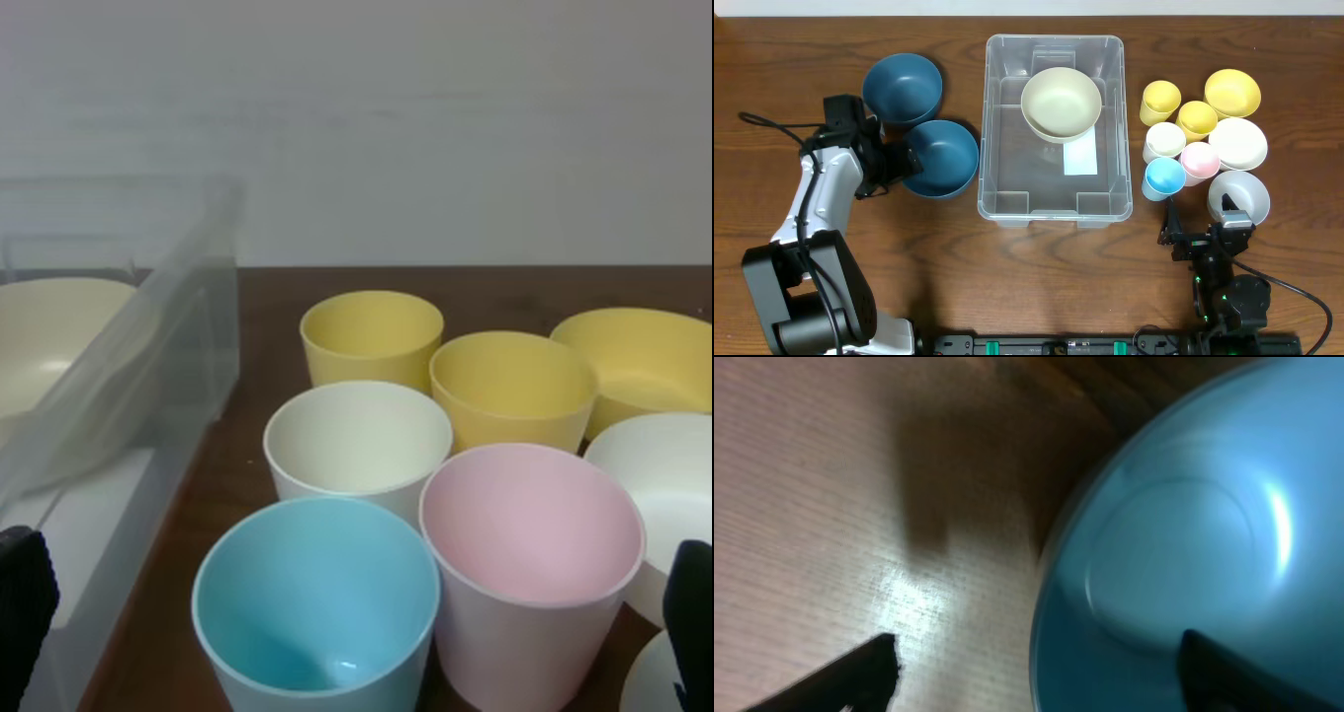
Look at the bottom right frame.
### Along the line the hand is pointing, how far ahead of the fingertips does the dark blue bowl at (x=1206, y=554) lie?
~69 mm

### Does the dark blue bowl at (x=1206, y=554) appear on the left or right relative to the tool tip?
right

